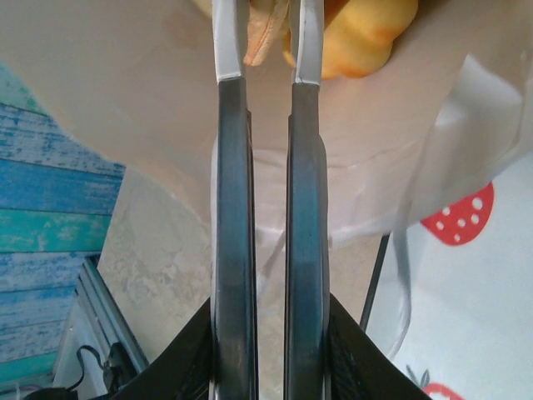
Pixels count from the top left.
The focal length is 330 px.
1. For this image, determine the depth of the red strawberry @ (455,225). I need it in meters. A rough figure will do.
Maybe 0.20 meters.
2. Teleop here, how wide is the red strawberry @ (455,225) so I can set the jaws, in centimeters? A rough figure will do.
It measures about 2 centimeters.
